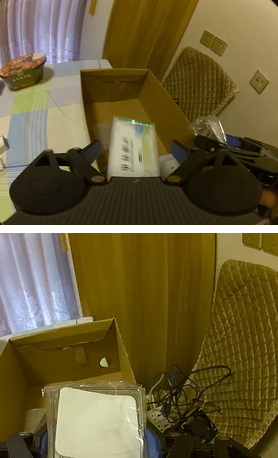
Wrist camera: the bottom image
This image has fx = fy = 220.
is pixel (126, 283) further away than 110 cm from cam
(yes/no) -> No
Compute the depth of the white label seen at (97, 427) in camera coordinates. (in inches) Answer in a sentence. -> The white label seen at (97, 427) is at a depth of 4.6 in.
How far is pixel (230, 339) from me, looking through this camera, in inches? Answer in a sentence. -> The depth of pixel (230, 339) is 26.4 in.
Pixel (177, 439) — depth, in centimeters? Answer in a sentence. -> From the lens, pixel (177, 439) is about 8.9 cm away.
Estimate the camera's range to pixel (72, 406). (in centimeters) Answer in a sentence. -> Pixel (72, 406) is at a depth of 12.1 cm.
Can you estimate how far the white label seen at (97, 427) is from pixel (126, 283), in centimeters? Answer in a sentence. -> A straight line from pixel (126, 283) to the white label seen at (97, 427) would be 63.7 cm long.
